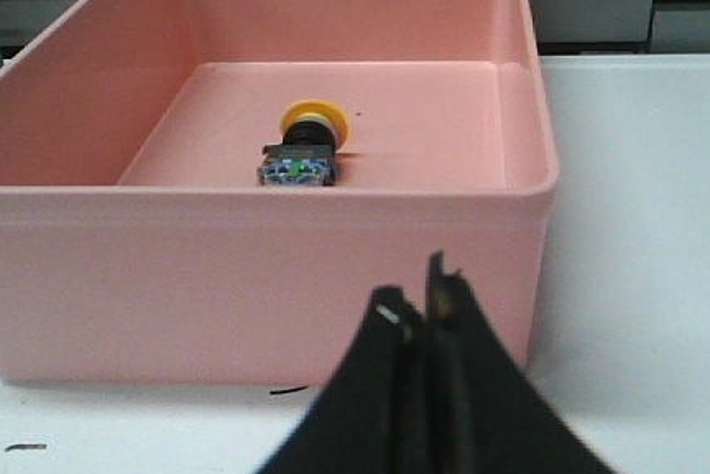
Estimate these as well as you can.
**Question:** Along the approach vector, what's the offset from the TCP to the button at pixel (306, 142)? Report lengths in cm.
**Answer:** 30.3 centimetres

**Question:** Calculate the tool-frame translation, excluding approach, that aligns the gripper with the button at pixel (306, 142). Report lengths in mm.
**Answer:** left 59 millimetres, then down 90 millimetres

